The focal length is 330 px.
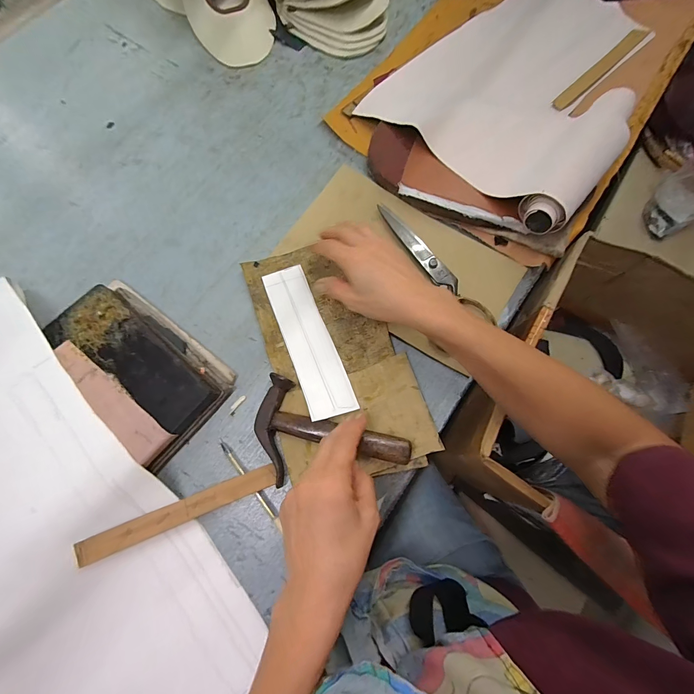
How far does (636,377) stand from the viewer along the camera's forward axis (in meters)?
0.536

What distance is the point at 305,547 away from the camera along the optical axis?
0.252 m

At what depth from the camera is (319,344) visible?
405mm

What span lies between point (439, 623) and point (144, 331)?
0.446 meters

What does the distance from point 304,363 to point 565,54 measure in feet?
2.185

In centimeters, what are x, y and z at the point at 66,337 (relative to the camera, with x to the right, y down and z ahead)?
(-31.6, -1.1, 37.3)

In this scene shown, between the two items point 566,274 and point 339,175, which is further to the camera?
point 339,175

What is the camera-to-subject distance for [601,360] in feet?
1.793

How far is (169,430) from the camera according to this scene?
1.135 ft

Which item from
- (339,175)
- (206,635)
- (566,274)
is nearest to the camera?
(206,635)

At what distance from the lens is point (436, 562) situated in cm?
44.0

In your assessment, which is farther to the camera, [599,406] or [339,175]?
[339,175]

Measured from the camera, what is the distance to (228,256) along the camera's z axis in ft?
1.480

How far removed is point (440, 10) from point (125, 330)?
743mm

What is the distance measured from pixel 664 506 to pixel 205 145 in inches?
26.08

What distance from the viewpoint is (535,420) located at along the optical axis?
31.0 cm

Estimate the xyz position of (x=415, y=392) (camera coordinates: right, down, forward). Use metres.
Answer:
(0.080, 0.053, 0.384)

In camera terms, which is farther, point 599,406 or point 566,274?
point 566,274

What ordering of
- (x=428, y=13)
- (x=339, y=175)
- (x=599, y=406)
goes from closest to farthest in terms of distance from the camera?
(x=599, y=406)
(x=339, y=175)
(x=428, y=13)

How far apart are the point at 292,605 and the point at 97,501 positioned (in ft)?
0.733

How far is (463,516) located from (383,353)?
10.92 inches

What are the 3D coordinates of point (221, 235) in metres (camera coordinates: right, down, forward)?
(-0.173, -0.155, 0.459)

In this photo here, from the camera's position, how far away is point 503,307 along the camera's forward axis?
42.2 cm
